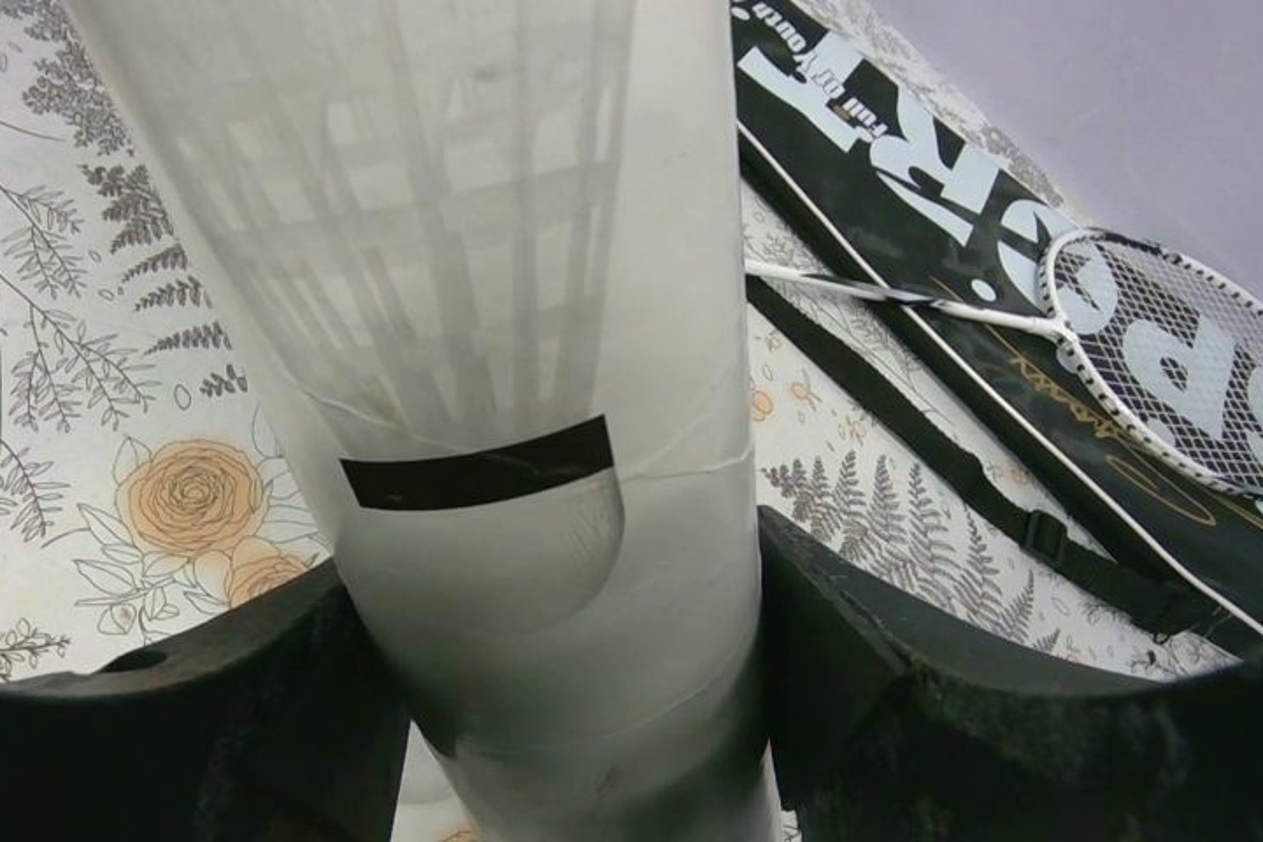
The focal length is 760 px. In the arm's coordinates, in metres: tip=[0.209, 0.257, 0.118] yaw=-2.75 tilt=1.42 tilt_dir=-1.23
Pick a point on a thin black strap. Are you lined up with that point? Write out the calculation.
Thin black strap: at (1170, 609)
Going straight down, the gripper lands at: (470, 658)
Error right in the picture ≈ 0.328 m
Error up in the picture ≈ 0.048 m
Picture right, in the arm's axes = (cos(yaw), sin(yaw)) = (cos(-2.75), sin(-2.75)) = (-0.924, -0.382)
Picture up, in the arm's axes = (-sin(yaw), cos(yaw)) = (0.382, -0.924)
Move = error right · picture right + error up · picture up = 0.328 · (-0.924, -0.382) + 0.048 · (0.382, -0.924) = (-0.285, -0.170) m
Target = tip + move = (0.209, 0.257) + (-0.285, -0.170) = (-0.076, 0.087) m
Distance to move = √((-0.285)² + (-0.170)²) = 0.332 m
Lined up (within 0.02 m)? 0.332 ≥ 0.02, so no
